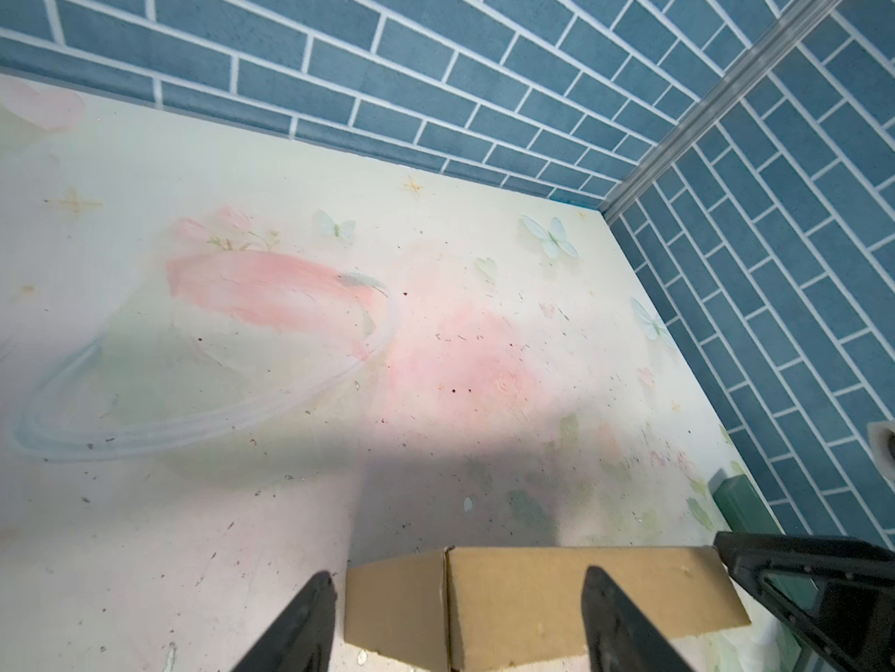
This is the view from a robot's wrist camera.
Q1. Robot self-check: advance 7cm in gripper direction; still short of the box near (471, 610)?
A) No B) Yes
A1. A

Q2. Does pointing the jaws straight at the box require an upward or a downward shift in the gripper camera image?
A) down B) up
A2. A

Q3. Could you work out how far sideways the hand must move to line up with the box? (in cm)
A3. 0.8cm to the right

